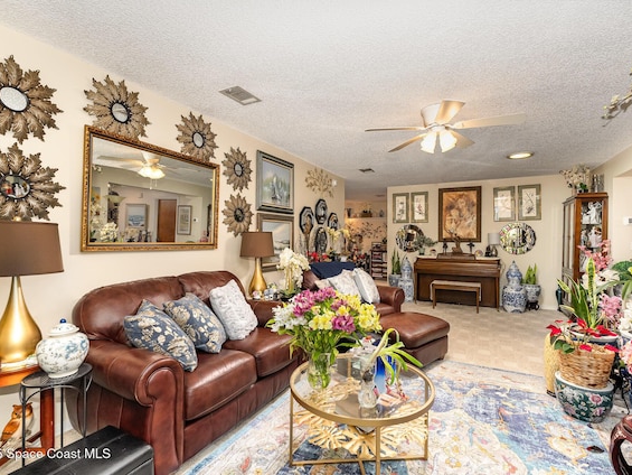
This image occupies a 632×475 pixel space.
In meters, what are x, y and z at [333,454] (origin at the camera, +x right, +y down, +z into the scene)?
(0.11, 1.27, 1.85)

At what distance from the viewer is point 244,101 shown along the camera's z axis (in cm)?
274

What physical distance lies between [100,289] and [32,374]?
25.8 inches

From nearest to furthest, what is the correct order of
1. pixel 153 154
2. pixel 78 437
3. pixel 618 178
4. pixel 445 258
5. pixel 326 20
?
pixel 326 20 < pixel 78 437 < pixel 153 154 < pixel 618 178 < pixel 445 258

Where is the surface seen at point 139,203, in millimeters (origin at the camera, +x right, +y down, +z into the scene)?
(-1425, -275, 2560)

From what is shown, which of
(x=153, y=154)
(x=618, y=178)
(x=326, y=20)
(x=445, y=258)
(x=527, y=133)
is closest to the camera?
(x=326, y=20)

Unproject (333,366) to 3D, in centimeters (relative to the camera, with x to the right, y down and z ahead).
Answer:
(11, 81, 198)

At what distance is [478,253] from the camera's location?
6049 mm

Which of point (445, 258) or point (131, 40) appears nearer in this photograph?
point (131, 40)

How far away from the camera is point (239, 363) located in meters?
2.07

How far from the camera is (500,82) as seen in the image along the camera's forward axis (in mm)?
2314

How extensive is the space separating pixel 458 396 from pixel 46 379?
8.94 ft

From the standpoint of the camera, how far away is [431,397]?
1656 mm

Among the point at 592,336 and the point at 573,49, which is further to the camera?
the point at 592,336

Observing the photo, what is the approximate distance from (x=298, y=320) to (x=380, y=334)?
5.58ft

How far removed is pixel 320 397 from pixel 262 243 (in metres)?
1.94

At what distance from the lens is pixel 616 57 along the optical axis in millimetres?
1962

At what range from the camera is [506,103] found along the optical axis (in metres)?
2.67

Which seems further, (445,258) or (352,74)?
(445,258)

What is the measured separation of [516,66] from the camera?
2100 mm

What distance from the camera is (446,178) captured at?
5.94 m

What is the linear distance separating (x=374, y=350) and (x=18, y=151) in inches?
92.7

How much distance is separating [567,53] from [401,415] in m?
2.35
